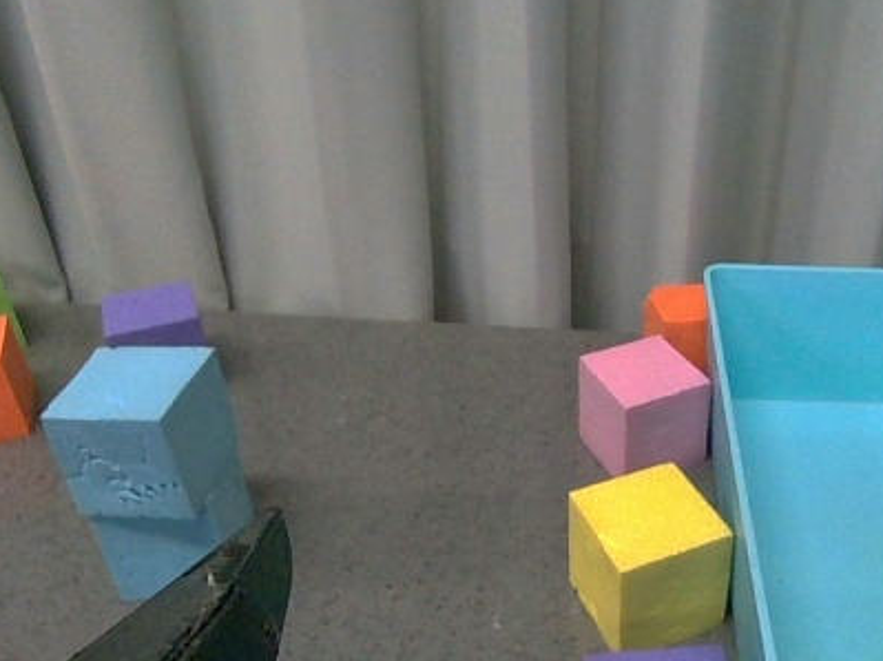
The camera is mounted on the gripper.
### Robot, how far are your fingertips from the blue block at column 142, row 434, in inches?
14

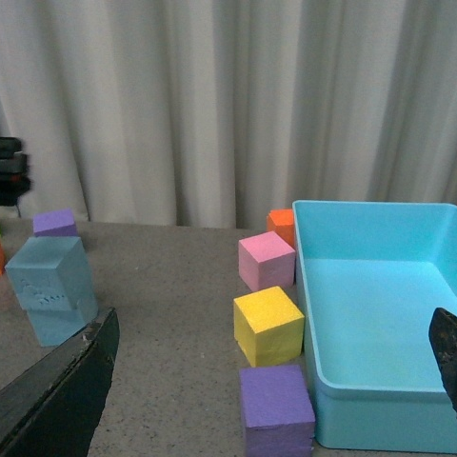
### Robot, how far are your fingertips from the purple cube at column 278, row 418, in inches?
10

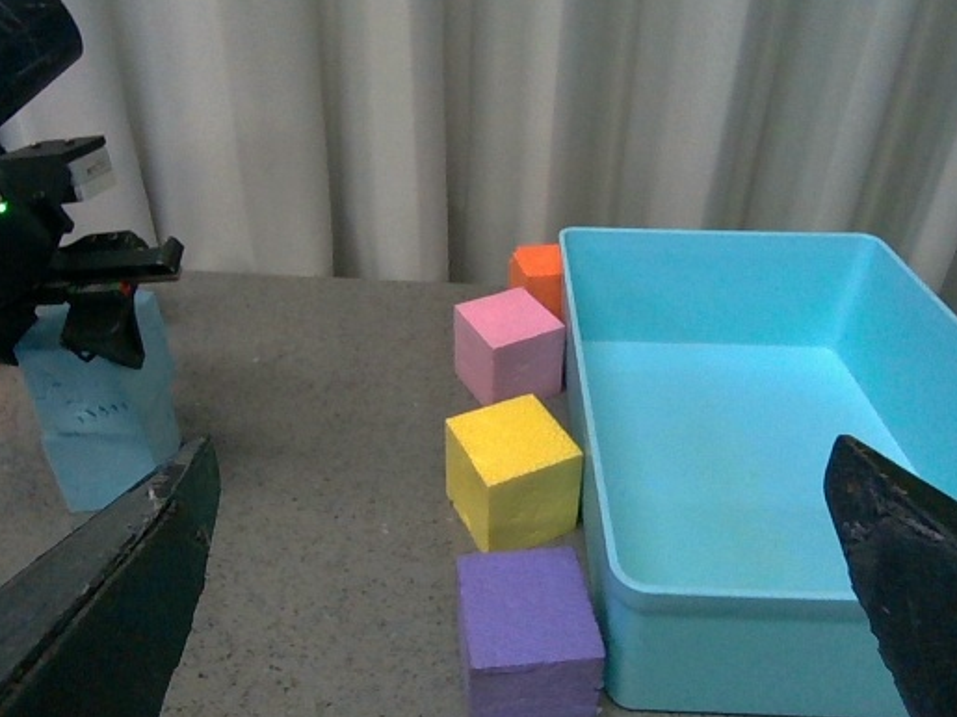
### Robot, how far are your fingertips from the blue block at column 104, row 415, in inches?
15

